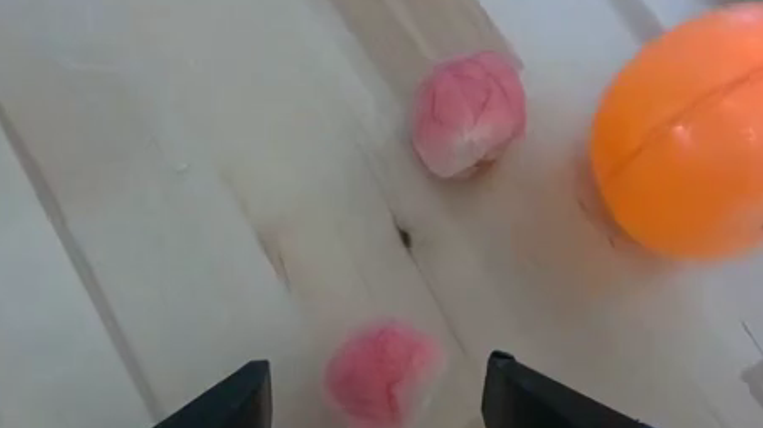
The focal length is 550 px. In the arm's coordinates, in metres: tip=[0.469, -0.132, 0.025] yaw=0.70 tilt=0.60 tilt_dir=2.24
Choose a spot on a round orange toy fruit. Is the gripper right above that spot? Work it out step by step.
Round orange toy fruit: pixel (723, 130)
Going straight down, the gripper lands at: (372, 383)
Offset right in the picture ≈ 0.068 m
Offset up in the picture ≈ 0.046 m
Picture right, in the arm's axes = (cos(yaw), sin(yaw)) = (cos(0.70), sin(0.70)) = (0.765, 0.644)
Picture up, in the arm's axes = (-sin(yaw), cos(yaw)) = (-0.644, 0.765)
Move = offset right × picture right + offset up × picture up = 0.068 × (0.765, 0.644) + 0.046 × (-0.644, 0.765) = (0.022, 0.079) m
Goal = tip + move = (0.469, -0.132) + (0.022, 0.079) = (0.491, -0.053) m
Distance to move = √(0.022² + 0.079²) = 0.082 m
Lined up (within 0.02 m)? 0.082 ≥ 0.02, so no
